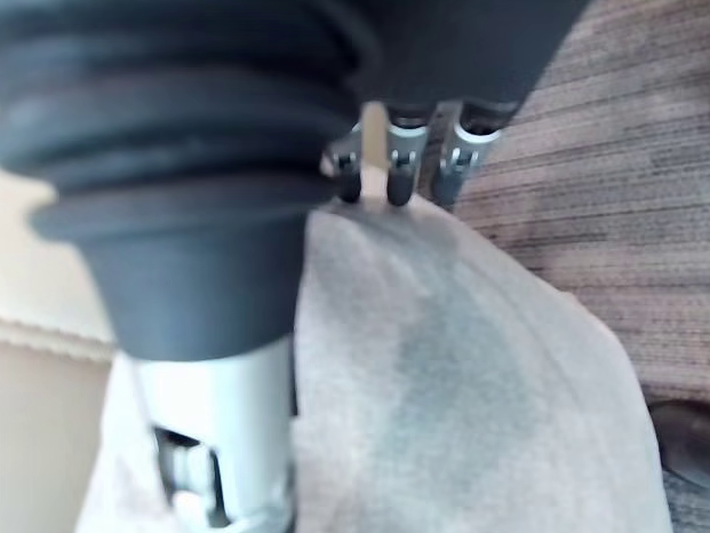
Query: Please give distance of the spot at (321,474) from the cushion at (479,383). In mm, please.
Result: 64 mm
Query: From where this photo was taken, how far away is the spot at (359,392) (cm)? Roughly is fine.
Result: 12 cm
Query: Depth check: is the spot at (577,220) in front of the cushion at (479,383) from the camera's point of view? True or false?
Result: False
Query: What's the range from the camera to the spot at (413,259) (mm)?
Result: 144 mm
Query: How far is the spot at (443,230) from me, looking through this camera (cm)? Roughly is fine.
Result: 15 cm
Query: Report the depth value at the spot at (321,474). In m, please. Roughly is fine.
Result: 0.11 m
